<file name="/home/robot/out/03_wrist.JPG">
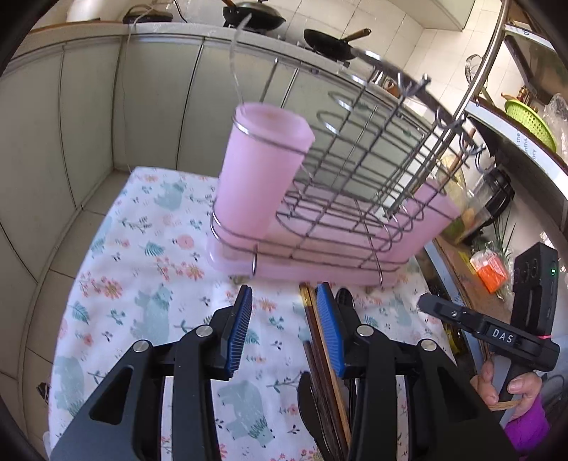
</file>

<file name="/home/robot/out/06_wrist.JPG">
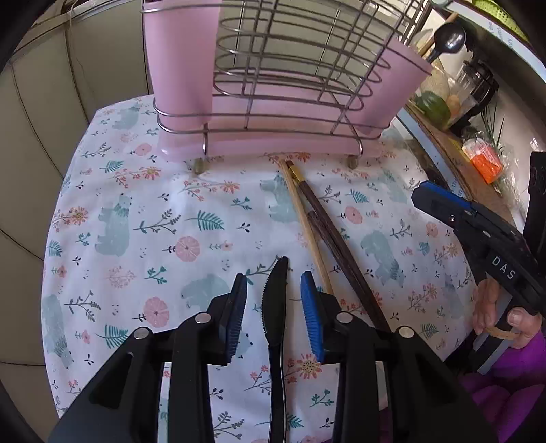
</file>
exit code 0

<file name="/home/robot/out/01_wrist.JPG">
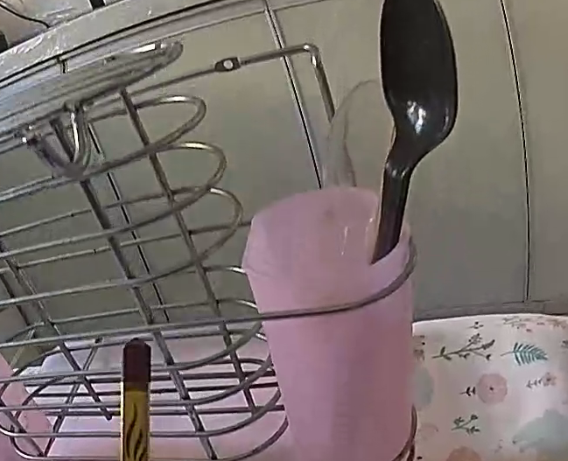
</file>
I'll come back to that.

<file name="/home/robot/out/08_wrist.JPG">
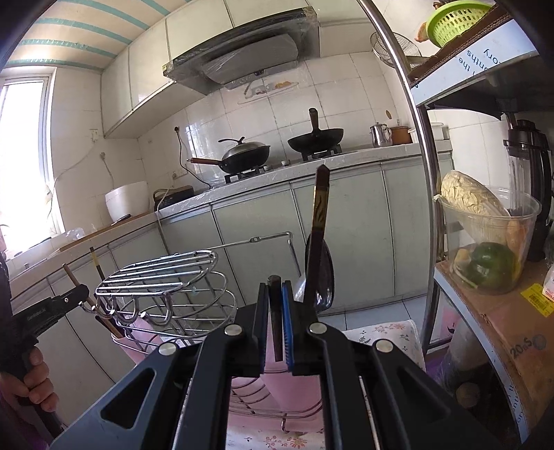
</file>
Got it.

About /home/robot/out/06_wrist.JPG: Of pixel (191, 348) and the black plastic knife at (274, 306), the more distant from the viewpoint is the black plastic knife at (274, 306).
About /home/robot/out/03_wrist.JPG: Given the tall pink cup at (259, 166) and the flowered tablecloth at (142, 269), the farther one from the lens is the flowered tablecloth.
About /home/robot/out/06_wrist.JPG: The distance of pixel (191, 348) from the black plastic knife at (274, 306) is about 9 cm.
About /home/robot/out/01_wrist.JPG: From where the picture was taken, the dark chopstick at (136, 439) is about 10 cm away.
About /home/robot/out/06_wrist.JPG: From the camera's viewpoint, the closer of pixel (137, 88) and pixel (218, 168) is pixel (218, 168).
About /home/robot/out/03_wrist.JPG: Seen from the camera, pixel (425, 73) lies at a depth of 87 cm.
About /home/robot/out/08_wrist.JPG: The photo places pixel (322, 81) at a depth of 114 cm.
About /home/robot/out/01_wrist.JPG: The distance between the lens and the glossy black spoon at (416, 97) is 15 cm.
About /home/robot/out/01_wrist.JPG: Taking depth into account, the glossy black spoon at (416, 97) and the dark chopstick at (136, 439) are 12 cm apart.
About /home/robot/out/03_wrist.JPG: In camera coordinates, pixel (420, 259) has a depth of 51 cm.
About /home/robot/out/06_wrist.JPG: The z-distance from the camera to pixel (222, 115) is 16 cm.
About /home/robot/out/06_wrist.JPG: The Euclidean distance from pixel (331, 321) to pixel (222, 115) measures 17 cm.
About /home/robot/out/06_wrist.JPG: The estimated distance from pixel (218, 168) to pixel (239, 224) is 7 cm.
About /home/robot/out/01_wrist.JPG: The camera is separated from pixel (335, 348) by 17 cm.
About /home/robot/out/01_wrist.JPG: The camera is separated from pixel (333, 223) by 19 cm.
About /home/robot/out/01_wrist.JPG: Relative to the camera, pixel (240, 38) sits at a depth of 89 cm.
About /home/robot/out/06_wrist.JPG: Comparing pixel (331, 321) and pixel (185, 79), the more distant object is pixel (185, 79).
